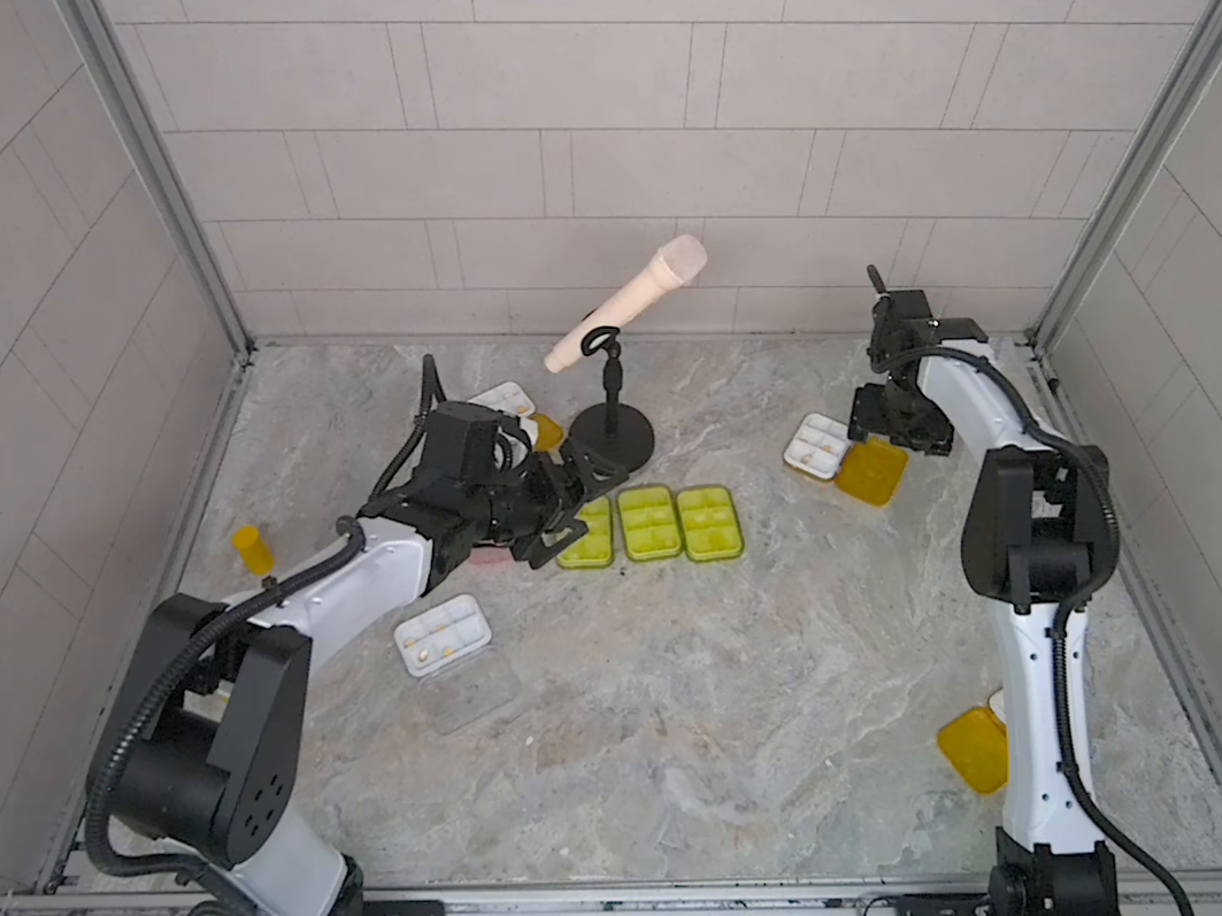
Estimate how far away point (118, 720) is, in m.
0.459
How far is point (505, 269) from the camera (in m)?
1.169
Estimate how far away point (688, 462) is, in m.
1.095
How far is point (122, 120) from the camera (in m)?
0.962
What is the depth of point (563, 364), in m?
0.975
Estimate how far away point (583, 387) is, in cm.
116.2
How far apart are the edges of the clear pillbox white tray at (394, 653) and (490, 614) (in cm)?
10.8
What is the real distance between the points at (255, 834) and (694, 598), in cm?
57.4
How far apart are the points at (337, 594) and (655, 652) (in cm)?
46.7
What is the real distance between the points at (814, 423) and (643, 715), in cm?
44.9
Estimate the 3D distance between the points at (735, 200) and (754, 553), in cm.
44.9
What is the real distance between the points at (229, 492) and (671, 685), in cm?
59.0
